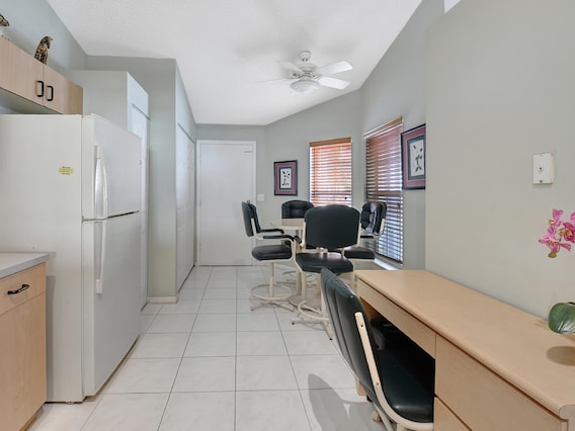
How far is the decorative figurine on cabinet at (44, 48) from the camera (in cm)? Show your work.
Edges: (47, 35), (41, 62)
Physical size: about 19.2 cm
Size in pixels = sqrt((47 - 41)^2 + (62 - 35)^2) = 28 px
Focal length: about 310 px
Distance from the camera = focal length * physical size / size in pixels = 310 * 19.2 / 28 = 212.6 cm
